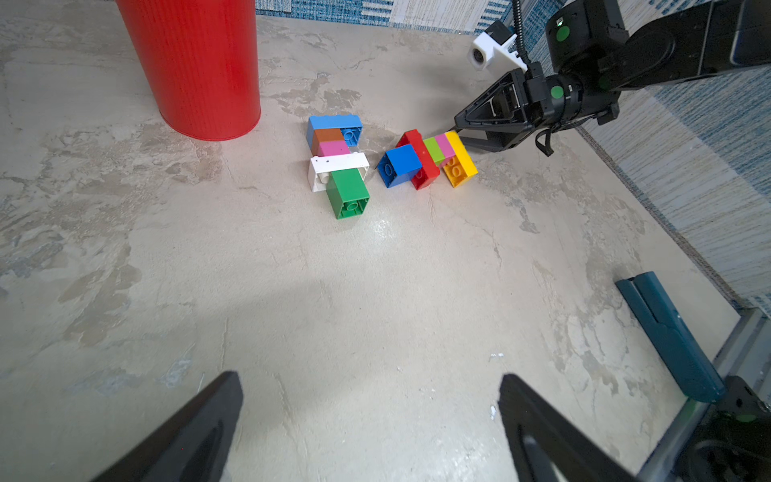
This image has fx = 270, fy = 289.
The distance from the fingertips to the yellow oblong studded plastic brick is 32.1 cm.
